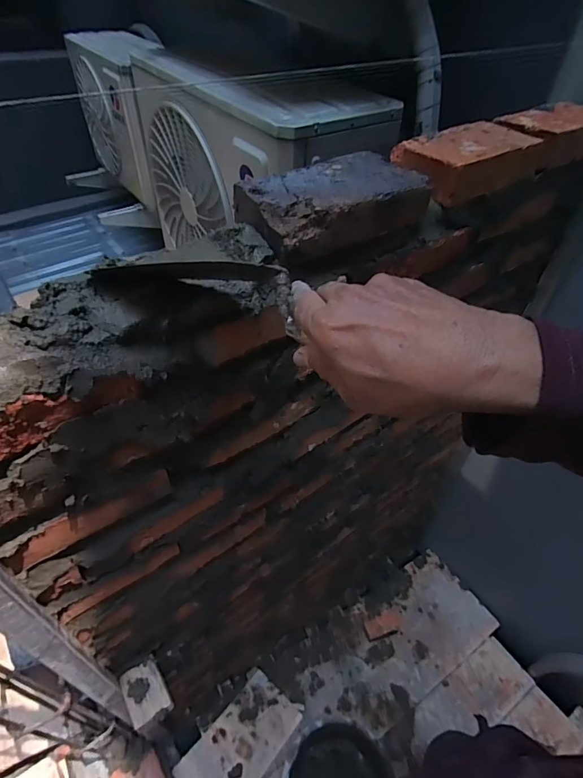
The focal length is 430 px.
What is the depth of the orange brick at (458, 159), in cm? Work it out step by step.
Edges: (391, 160), (543, 141)
Actual span ≈ 19.2 cm
Apparent span = √((543 − 391)² + (160 − 141)²) = 153 px
Distance = focal length × actual span ÷ apparent span = 430 × 19.2 ÷ 153 = 54.0 cm
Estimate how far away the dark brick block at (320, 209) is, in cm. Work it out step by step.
Edges: (240, 222), (427, 178)
Actual span ≈ 19.5 cm
Apparent span = √((427 − 240)² + (222 − 178)²) = 192 px
Distance = focal length × actual span ÷ apparent span = 430 × 19.5 ÷ 192 = 43.7 cm
